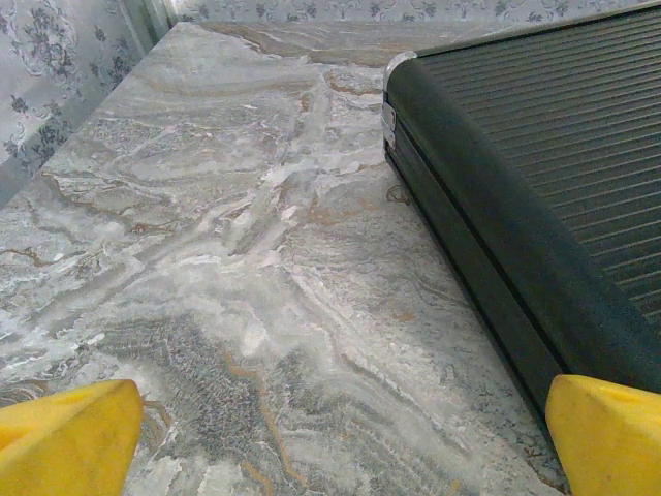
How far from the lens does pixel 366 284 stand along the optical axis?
19.1cm

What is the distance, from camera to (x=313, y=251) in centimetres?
20.6

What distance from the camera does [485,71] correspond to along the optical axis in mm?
177

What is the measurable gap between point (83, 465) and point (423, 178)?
0.16m

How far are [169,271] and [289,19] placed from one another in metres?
0.32

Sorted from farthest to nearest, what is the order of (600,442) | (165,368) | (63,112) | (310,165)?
(63,112)
(310,165)
(165,368)
(600,442)

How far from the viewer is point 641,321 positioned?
10.2cm

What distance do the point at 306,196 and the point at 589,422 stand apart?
0.585 ft

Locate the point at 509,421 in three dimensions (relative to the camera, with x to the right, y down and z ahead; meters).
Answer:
(0.067, 0.064, 0.149)

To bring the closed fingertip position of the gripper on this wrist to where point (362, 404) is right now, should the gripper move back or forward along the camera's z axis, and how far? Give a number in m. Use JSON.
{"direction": "forward", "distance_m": 0.063}

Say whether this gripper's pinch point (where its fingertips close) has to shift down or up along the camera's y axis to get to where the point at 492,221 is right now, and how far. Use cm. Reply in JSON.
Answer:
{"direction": "up", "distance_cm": 4.4}

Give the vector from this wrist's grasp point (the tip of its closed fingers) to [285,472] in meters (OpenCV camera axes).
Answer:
(-0.017, 0.045, 0.050)

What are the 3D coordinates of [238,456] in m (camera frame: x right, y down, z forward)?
(-0.033, 0.076, 0.148)

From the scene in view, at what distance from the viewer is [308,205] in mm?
227

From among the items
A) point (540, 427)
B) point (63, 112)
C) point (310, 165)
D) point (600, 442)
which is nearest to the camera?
point (600, 442)

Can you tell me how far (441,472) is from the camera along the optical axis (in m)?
0.14

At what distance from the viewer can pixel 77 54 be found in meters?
0.35

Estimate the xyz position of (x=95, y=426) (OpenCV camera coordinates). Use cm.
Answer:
(-4.6, 3.5, 7.9)

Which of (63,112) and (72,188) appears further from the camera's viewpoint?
(63,112)

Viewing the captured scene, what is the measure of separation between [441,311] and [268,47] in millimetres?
292

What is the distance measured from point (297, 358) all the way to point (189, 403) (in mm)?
46

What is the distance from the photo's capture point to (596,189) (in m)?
0.13

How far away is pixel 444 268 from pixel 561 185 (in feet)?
0.23

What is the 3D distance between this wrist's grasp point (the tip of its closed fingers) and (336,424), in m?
0.07

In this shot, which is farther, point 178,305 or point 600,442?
point 178,305

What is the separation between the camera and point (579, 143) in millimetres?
144

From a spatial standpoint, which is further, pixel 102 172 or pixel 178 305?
pixel 102 172
